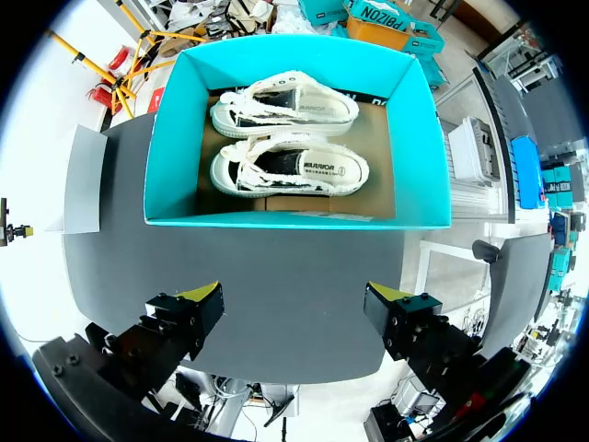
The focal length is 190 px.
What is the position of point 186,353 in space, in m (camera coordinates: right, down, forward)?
(-0.049, 0.060, 0.061)

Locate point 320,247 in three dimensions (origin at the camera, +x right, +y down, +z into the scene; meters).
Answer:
(0.046, 0.052, 0.350)

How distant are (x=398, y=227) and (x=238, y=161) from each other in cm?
23.5

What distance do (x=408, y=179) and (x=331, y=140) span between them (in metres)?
0.156

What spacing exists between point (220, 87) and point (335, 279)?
0.445m

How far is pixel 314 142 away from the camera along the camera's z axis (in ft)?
0.904

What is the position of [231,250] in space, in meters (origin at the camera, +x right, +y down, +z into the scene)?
(-0.120, 0.058, 0.348)

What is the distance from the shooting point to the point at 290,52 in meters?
0.224

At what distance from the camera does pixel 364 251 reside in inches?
13.81

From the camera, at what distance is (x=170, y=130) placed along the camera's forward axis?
0.226 metres

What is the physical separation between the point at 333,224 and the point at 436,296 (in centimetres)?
147.2

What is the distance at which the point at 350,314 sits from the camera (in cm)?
35.2

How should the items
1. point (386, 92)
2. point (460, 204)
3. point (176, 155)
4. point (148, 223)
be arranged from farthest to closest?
1. point (460, 204)
2. point (386, 92)
3. point (176, 155)
4. point (148, 223)

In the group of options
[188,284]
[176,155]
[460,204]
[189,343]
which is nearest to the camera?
[189,343]

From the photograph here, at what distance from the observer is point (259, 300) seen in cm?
35.0

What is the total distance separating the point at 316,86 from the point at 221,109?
0.165 m

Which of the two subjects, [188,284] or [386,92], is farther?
[188,284]

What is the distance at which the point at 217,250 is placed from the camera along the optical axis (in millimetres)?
348

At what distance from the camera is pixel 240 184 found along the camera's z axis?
0.940 feet

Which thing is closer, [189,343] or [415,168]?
[189,343]

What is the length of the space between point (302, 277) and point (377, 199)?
20.4 centimetres

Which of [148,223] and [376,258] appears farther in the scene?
[376,258]

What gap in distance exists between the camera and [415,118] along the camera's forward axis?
9.50 inches
